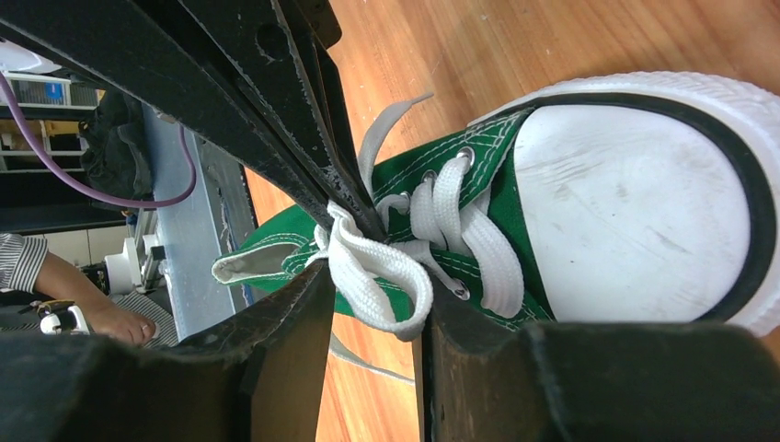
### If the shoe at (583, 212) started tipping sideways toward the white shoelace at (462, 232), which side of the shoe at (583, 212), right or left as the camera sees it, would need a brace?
left

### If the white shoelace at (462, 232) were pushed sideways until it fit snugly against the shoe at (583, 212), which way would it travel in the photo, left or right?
right

